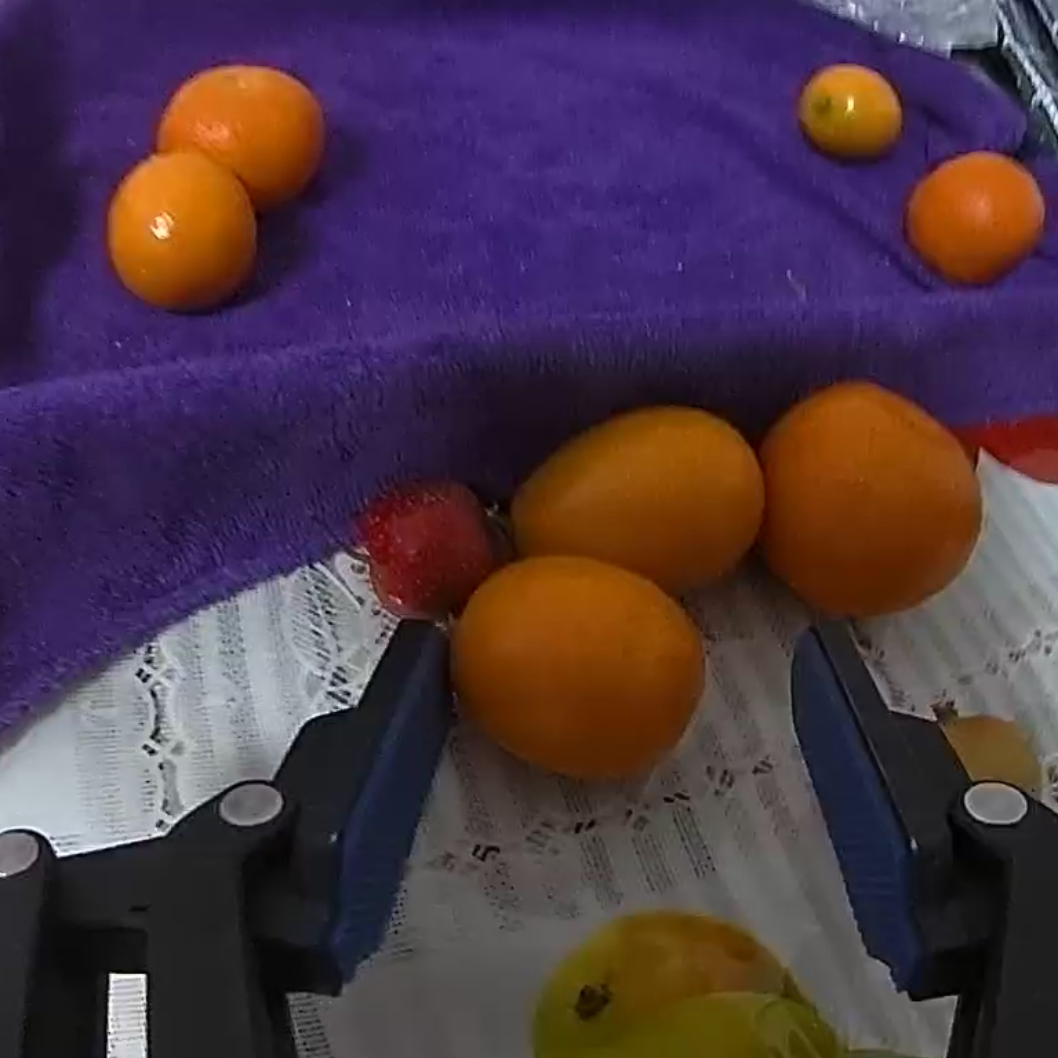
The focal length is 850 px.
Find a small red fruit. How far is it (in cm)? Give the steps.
Position in the image: (424, 535)
Edge pixels: (369, 573), (488, 522)
Size in the image = √((488 − 369)² + (573 − 522)²) = 129 px
Physical size ≈ 2.0 cm
Distance from the camera = focal length × physical size / size in the image = 850 × 2.0 / 129 = 13.2 cm
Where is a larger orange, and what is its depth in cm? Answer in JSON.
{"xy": [868, 486], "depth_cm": 13.4}
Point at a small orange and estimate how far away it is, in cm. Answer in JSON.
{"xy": [178, 224], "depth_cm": 14.4}
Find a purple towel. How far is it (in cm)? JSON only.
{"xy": [569, 211], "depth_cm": 21.2}
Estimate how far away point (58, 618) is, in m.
0.107
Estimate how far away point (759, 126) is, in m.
0.265
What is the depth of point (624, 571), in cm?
12.2
